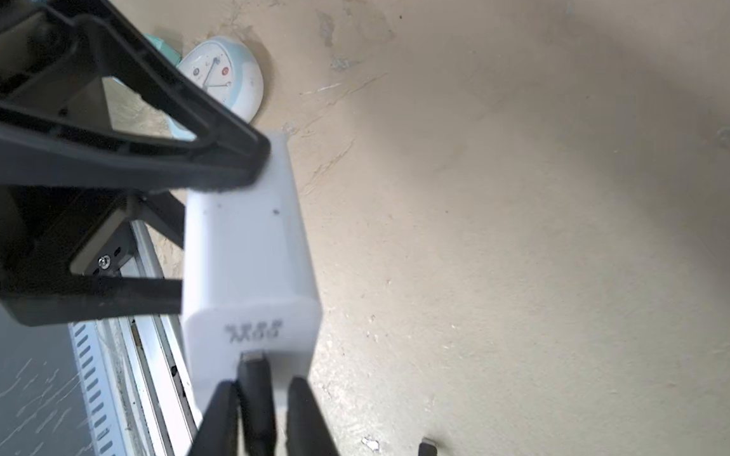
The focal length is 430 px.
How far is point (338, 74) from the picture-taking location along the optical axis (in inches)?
14.28

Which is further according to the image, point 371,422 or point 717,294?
point 371,422

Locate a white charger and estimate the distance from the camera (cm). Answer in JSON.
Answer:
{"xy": [249, 263], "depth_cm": 9.3}

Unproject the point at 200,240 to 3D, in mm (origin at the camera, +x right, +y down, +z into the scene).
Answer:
(-38, 3, 94)

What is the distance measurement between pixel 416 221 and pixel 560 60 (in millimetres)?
135

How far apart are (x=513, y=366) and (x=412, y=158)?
0.451ft

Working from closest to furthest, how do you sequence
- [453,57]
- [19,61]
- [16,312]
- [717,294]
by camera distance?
1. [19,61]
2. [16,312]
3. [717,294]
4. [453,57]

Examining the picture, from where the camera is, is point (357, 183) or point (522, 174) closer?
point (522, 174)

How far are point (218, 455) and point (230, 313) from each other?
2.4 centimetres

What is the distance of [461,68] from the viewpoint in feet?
1.079

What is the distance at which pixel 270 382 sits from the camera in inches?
3.84

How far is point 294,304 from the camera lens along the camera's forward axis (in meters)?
0.092

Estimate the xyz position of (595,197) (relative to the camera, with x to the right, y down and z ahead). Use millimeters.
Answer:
(130, -20, 292)

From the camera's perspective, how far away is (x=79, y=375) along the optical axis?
40.8 cm

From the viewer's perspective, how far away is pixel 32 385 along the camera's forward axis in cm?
42.8

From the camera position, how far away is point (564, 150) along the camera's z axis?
30.1 centimetres

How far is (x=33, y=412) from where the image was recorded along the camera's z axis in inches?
16.54

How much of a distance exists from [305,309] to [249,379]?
0.77 inches
